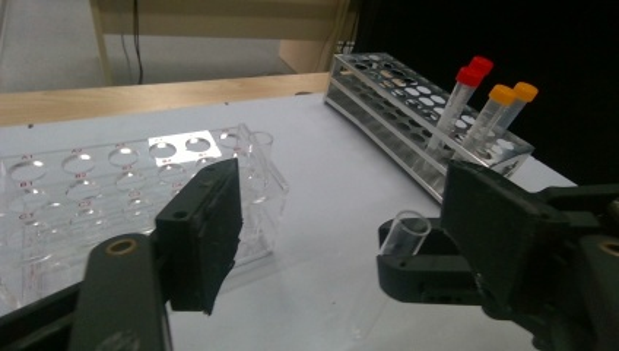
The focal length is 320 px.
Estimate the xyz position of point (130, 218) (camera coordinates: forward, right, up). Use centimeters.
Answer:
(17.2, -9.7, -2.3)

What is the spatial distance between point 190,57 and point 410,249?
7.194 ft

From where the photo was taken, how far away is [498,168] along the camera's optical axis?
1.010 ft

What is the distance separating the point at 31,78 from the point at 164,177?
6.064 feet

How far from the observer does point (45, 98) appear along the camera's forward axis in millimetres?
368

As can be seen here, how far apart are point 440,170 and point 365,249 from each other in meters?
0.125

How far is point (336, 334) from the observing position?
0.718 ft

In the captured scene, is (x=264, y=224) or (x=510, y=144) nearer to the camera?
(x=264, y=224)

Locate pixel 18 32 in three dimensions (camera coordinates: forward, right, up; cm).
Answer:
(178.2, -164.3, 80.5)

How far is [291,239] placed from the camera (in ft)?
0.893

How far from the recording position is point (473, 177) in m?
0.091

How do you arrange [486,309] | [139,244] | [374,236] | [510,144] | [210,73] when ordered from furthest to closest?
[210,73]
[510,144]
[374,236]
[486,309]
[139,244]

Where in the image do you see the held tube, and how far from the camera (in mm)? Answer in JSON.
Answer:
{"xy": [405, 231], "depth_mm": 138}

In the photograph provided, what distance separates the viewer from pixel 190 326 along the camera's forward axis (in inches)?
7.94

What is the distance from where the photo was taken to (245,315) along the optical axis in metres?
0.215

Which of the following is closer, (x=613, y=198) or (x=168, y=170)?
(x=613, y=198)

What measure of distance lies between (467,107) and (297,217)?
0.847 feet

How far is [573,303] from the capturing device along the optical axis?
2.65 inches
